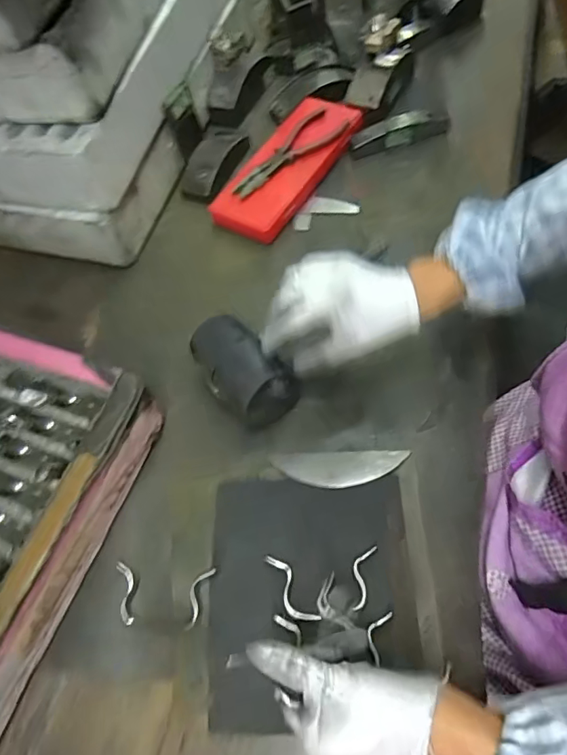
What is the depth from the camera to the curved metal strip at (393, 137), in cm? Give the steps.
Edges: (348, 149), (448, 118)
Real size across the view ≈ 14.8 cm
Apparent size = √((448 − 348)² + (149 − 118)²) = 105 px
Focal length ≈ 500 px
Distance = focal length × real size ÷ apparent size = 500 × 14.8 ÷ 105 = 70.5 cm
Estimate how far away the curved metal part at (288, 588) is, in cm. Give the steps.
Edges: (268, 555), (307, 622)
Real size across the view ≈ 6.7 cm
Apparent size = √((307 − 268)² + (622 − 555)²) = 78 px
Distance = focal length × real size ÷ apparent size = 500 × 6.7 ÷ 78 = 42.9 cm
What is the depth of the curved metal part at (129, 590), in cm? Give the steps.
Edges: (122, 562), (128, 627)
Real size across the view ≈ 5.9 cm
Apparent size = √((128 − 122)² + (627 − 562)²) = 65 px
Distance = focal length × real size ÷ apparent size = 500 × 5.9 ÷ 65 = 45.4 cm
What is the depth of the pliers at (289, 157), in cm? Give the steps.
Edges: (248, 197), (344, 121)
Real size across the view ≈ 16.8 cm
Apparent size = √((344 − 248)² + (197 − 121)²) = 122 px
Distance = focal length × real size ÷ apparent size = 500 × 16.8 ÷ 122 = 68.9 cm
